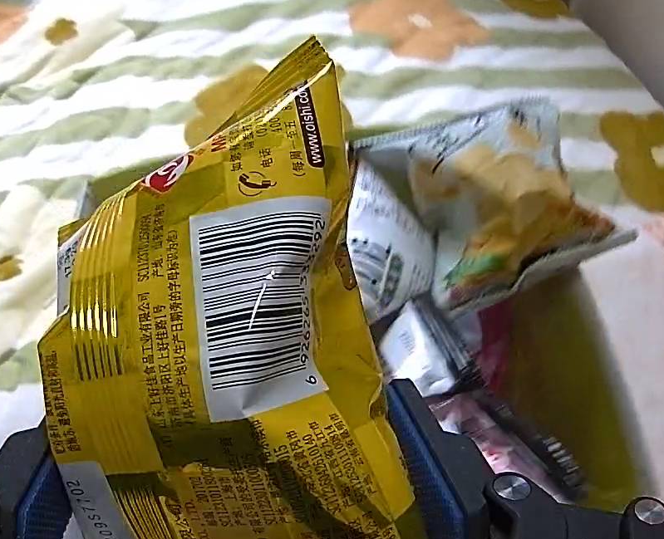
Q: How far is point (133, 469) from where the picture was taken (mm)?
A: 81 mm
Q: Distance of point (391, 487) from the lens (mm)?
A: 83 mm
Q: What's the camera's distance to point (602, 352) (mm)?
A: 231 mm
Q: How far are point (391, 487) and point (213, 492) from each other (mm)?
A: 31 mm
Q: how far away is point (213, 492) from the camera in this shot
Answer in mm.
A: 81 mm
Q: Report the depth value at point (392, 394). Answer in mm.
A: 109 mm
